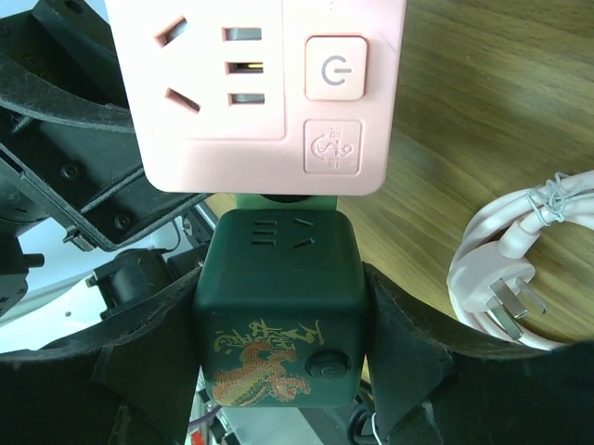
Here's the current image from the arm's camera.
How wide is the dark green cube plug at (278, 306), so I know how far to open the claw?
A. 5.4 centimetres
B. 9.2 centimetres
A
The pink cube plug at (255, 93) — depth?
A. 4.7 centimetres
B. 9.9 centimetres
B
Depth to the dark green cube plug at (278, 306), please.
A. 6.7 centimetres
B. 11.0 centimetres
B
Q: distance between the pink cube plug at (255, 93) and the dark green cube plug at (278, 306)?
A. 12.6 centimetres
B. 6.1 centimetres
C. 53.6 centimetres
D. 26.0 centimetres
B
